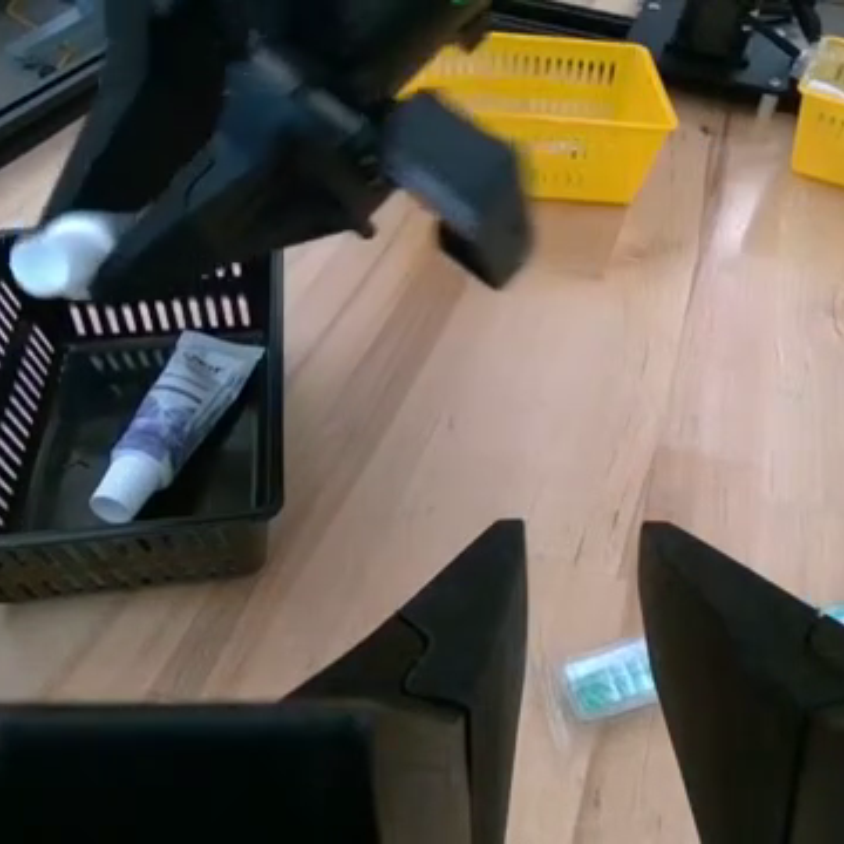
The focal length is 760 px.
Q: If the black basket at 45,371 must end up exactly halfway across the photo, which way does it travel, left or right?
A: right
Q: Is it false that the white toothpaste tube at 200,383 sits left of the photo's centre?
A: no
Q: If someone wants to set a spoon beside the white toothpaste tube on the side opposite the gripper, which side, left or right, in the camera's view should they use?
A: left
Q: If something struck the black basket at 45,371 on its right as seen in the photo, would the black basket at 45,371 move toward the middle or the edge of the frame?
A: the edge
